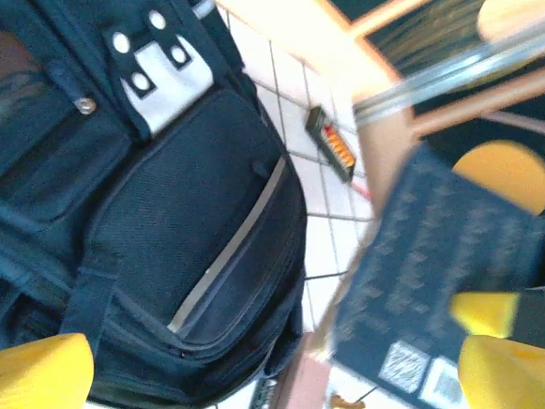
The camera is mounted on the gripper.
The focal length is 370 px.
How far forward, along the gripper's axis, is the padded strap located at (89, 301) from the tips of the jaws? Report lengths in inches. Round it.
5 inches.
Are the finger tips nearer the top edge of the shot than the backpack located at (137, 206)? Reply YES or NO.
NO.
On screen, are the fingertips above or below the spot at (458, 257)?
Below.
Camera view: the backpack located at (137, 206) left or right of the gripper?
Left.
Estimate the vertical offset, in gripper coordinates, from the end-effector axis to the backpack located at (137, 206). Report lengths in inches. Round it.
2 inches down.
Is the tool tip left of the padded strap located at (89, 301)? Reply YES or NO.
NO.
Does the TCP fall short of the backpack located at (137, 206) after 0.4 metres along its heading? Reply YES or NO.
NO.
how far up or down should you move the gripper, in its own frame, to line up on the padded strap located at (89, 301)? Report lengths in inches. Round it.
3 inches down.
